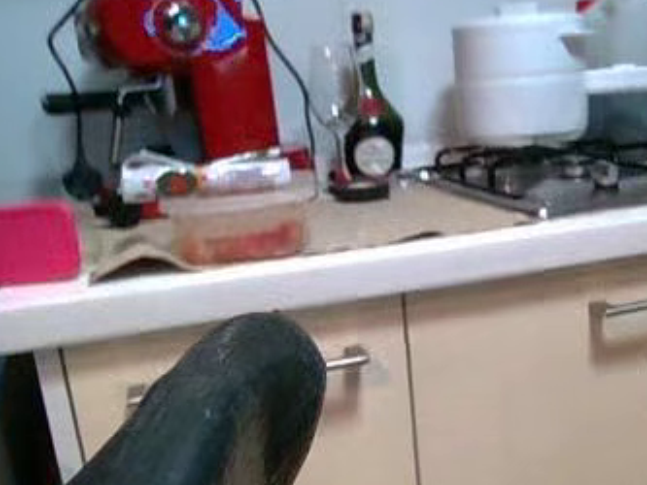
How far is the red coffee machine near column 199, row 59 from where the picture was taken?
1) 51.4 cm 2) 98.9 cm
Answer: 2) 98.9 cm
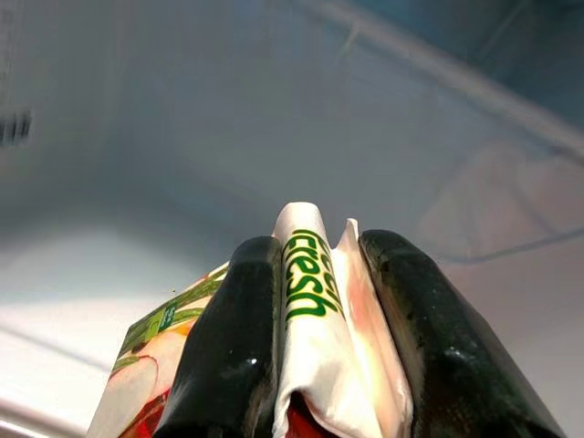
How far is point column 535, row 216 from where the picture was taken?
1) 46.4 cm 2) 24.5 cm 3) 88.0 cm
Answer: 2) 24.5 cm
